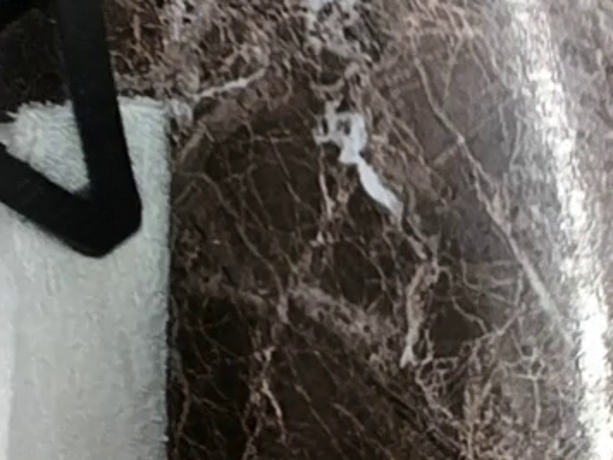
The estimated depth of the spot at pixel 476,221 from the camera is 5.3 inches.
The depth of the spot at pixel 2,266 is 5.4 inches.
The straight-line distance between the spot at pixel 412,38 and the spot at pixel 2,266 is 4.7 inches.
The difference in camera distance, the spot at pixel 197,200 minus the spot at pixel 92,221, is 0.9 inches.
